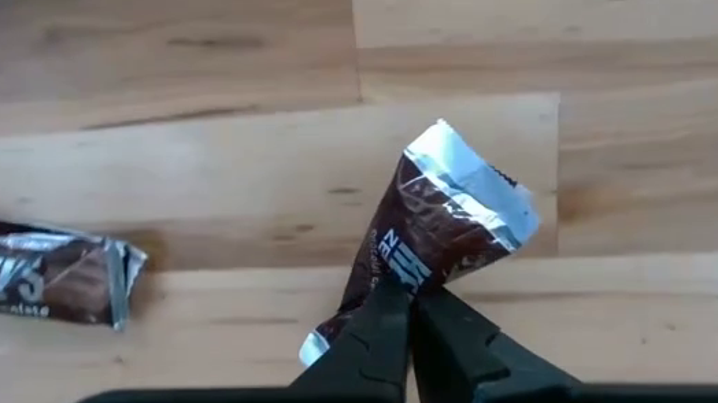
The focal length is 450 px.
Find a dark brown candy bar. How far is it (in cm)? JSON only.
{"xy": [36, 272], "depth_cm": 12.6}
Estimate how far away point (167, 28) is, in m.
0.118
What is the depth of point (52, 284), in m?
0.127
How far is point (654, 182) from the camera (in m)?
0.113
